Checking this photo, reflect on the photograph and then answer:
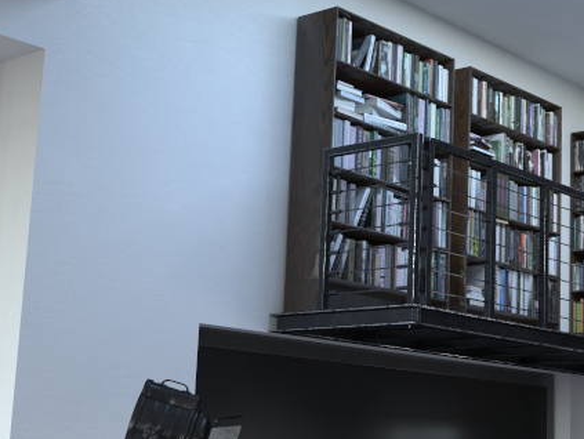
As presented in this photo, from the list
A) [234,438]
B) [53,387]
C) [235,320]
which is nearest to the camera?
[234,438]

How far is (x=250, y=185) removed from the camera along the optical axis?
6303 mm

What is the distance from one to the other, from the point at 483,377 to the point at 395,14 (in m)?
2.37

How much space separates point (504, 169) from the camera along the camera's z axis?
6.34 m

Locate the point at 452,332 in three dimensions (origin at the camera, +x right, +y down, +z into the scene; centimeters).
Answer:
(78, 55, 592)

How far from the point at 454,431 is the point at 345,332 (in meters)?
1.33

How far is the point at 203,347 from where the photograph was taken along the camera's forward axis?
613 cm

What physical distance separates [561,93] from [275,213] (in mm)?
3085

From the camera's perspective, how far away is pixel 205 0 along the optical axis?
6.21m

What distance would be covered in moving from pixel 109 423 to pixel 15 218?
0.99 meters

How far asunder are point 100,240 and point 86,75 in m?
0.75

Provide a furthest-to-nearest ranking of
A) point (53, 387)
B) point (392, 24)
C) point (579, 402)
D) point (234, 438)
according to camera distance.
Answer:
point (579, 402) → point (392, 24) → point (53, 387) → point (234, 438)

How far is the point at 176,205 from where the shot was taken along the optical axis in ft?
19.5

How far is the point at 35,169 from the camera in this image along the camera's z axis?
5403 millimetres

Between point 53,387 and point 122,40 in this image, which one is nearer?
point 53,387

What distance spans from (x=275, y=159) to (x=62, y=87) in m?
1.32

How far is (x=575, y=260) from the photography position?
27.8 ft

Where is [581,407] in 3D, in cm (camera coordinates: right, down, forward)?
(202, 132, 839)

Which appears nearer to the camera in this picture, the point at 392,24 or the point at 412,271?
the point at 412,271

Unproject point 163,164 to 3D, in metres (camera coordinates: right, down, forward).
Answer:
(-0.60, -0.26, 5.91)

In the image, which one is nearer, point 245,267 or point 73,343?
point 73,343

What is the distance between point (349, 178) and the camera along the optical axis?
657cm

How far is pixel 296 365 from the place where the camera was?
6575 millimetres
